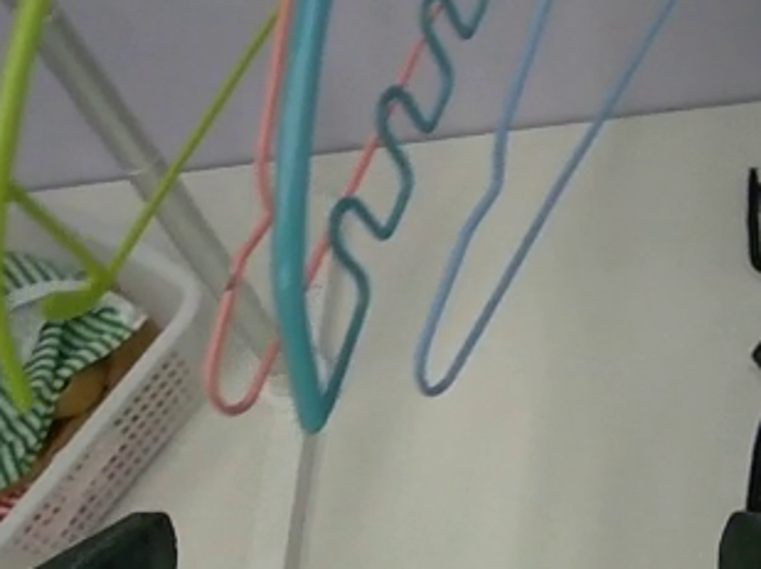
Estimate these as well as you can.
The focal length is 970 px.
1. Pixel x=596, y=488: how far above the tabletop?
0 millimeters
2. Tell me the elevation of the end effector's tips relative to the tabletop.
441 millimeters
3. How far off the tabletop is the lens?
572 millimeters
